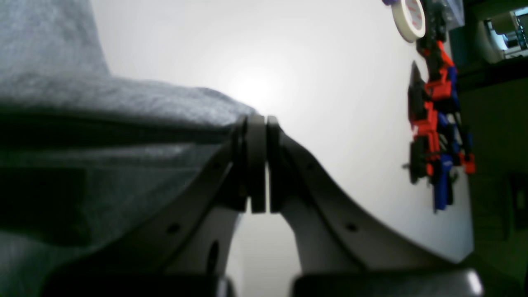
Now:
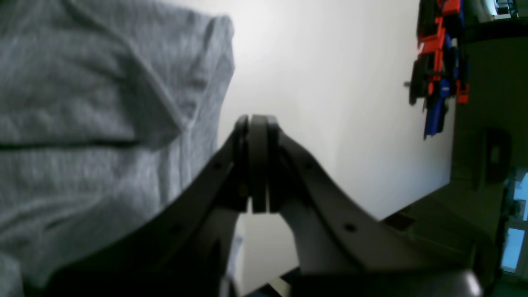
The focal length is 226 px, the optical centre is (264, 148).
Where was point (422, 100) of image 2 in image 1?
[424, 178]
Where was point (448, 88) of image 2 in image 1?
[450, 162]
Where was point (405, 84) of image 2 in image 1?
[403, 166]
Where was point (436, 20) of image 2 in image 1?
[426, 105]
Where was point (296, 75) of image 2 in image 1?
hidden
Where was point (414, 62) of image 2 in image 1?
[410, 143]
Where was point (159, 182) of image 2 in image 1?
out of view
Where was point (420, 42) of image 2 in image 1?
[413, 125]
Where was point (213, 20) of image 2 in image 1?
hidden
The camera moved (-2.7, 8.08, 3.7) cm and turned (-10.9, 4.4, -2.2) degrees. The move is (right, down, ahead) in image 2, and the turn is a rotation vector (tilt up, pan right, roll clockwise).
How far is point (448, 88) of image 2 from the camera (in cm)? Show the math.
Match in image 1: (450, 162)
Lens distortion: small
With the camera's turn undone = (450, 162) rotated by (10.9, -4.4, 2.2) degrees = (423, 126)
Disparity in y = 126 - 88 = 38 px
Pixels from centre = 126 - 148 = -22 px
Depth = (focal length * move down - pixels from centre * move ahead) / disparity = (226 * 8.08 - (-22) * 3.7) / 38 = (1826.08 - (-81.4)) / 38 = 1907.48 / 38 = 50.2 cm
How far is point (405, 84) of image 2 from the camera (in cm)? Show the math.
Match in image 1: (403, 166)
Lens distortion: small
With the camera's turn undone = (403, 166) rotated by (10.9, -4.4, 2.2) degrees = (380, 128)
Disparity in y = 128 - 84 = 44 px
Pixels from centre = 128 - 148 = -20 px
Depth = (focal length * move down - pixels from centre * move ahead) / disparity = (226 * 8.08 - (-20) * 3.7) / 44 = (1826.08 - (-74)) / 44 = 1900.08 / 44 = 43.2 cm
